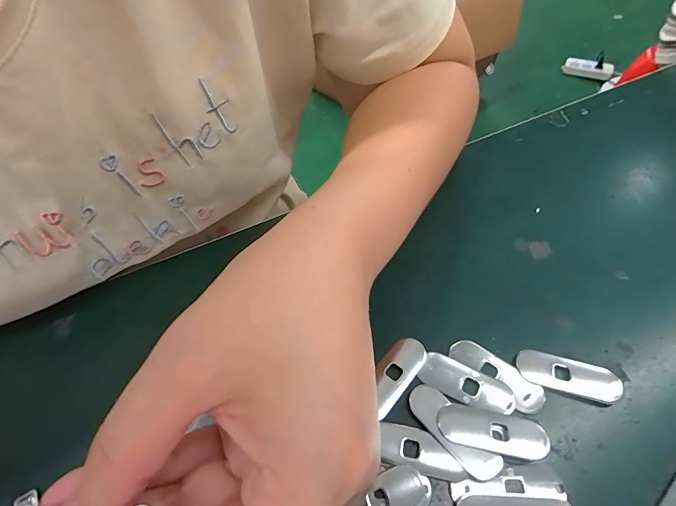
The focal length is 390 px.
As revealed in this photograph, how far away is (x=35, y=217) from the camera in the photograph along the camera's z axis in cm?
18.6

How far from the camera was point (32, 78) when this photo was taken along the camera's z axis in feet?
0.488

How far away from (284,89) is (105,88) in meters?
0.105

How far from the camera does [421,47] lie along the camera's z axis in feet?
0.787

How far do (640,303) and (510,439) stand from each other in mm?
119

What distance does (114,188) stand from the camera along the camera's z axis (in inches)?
8.07

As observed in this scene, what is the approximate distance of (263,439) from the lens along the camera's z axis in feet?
0.303

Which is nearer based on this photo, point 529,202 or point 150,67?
point 150,67

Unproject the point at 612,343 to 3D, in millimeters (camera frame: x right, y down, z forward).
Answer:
(151, 50, 215)

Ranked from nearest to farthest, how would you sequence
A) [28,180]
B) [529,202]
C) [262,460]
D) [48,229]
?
[262,460] < [28,180] < [48,229] < [529,202]

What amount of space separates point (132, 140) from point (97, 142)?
0.015 meters

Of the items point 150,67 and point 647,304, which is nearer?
point 150,67

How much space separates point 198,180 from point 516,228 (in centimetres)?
20.6

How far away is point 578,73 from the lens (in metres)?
1.423

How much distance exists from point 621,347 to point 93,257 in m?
0.299

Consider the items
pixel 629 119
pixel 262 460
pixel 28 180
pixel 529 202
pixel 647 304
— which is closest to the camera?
pixel 262 460

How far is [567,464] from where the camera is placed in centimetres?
18.5

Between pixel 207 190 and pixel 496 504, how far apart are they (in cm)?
21.6

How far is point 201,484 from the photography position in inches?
4.55

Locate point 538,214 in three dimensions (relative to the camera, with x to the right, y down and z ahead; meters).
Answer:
(0.138, -0.026, 0.269)

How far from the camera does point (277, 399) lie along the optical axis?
94 mm

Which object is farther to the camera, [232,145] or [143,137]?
[232,145]

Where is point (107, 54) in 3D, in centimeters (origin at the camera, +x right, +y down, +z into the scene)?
(-9.9, -8.5, 16.8)
